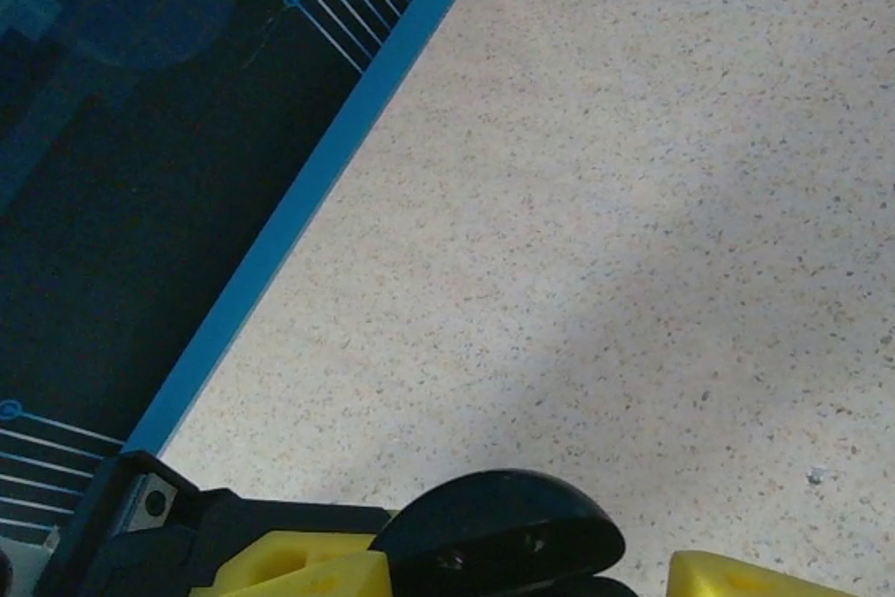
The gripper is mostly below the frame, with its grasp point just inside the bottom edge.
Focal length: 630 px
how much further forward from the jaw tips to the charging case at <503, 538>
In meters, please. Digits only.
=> 0.007
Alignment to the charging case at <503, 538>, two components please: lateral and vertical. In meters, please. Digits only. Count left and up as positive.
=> [0.004, 0.002]
